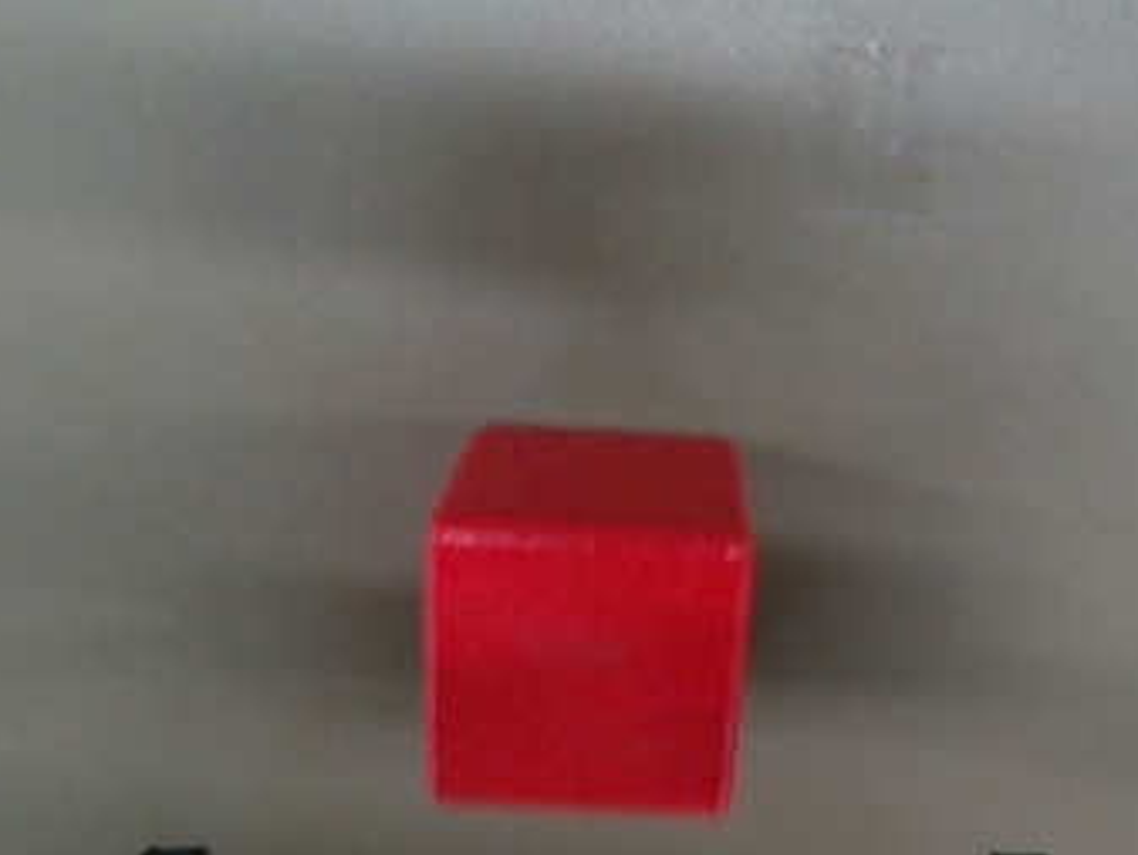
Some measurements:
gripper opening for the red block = 5 centimeters
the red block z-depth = 20 centimeters
